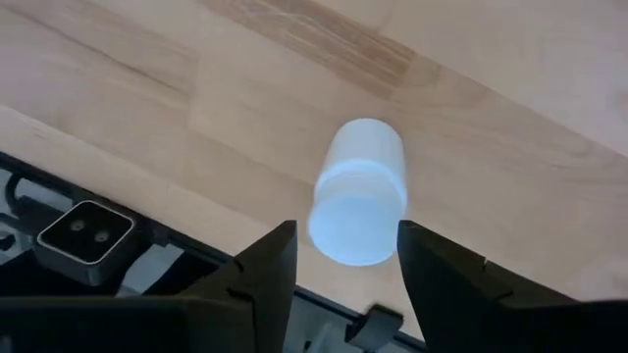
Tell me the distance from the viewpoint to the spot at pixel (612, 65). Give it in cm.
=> Approximately 13.6 cm.
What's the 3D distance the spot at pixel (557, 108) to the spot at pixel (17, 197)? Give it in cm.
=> ~34.4 cm
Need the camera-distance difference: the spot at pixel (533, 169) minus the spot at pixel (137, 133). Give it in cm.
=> Approximately -3.8 cm.
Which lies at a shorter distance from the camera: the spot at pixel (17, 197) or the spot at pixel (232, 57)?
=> That's the spot at pixel (232, 57).
